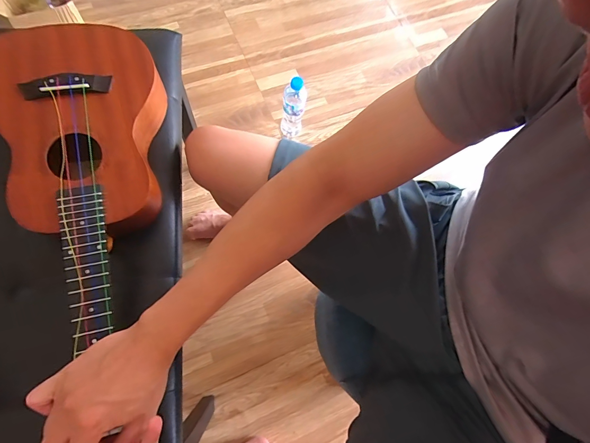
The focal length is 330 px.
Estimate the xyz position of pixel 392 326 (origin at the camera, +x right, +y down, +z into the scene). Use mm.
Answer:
(128, 136, 430)

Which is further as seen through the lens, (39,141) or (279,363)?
(279,363)

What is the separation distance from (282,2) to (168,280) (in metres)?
1.293

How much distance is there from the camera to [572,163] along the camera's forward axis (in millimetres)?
224

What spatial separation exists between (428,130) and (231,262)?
0.217 meters

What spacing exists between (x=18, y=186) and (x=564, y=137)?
0.515 metres

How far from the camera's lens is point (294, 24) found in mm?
1271

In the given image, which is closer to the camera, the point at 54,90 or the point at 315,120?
the point at 54,90

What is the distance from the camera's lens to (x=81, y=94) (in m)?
0.406

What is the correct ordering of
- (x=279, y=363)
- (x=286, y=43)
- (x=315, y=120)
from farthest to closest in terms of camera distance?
(x=286, y=43), (x=315, y=120), (x=279, y=363)

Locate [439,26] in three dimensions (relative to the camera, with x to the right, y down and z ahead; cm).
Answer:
(59.4, -80.1, 135.6)

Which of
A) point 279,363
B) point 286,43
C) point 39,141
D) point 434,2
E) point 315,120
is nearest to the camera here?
point 39,141

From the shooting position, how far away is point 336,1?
4.464 ft

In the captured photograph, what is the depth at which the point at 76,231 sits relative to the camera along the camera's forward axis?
0.368m

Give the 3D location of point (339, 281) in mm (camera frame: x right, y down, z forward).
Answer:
(63, 84, 461)

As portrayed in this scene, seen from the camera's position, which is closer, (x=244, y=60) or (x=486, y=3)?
(x=244, y=60)

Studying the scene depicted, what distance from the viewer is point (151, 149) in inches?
18.87

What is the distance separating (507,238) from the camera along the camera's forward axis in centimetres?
28.8

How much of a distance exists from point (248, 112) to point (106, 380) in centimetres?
93.5

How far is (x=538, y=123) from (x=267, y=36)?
3.955 ft

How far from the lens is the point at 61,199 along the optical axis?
372 mm

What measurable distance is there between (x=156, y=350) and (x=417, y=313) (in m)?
0.298

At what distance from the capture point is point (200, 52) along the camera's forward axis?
3.832 feet
